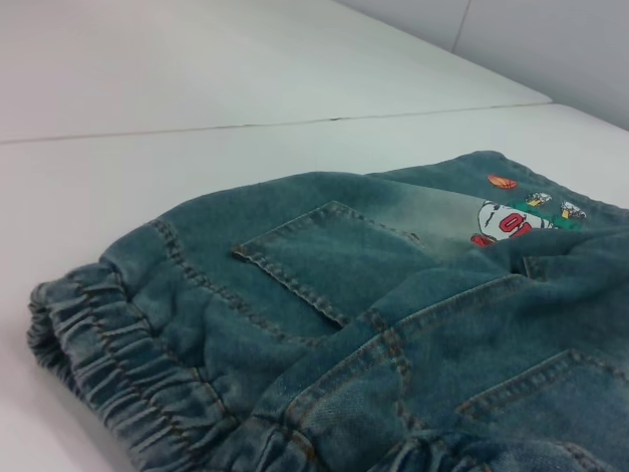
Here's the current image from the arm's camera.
excess range of the spot at pixel (422, 79) relative to the spot at pixel (365, 106) = 0.17 m.
the spot at pixel (473, 323) distance to camera = 0.35 m.
the spot at pixel (166, 335) z distance from camera = 0.28 m.
distance from camera to the spot at pixel (520, 314) = 0.37 m.
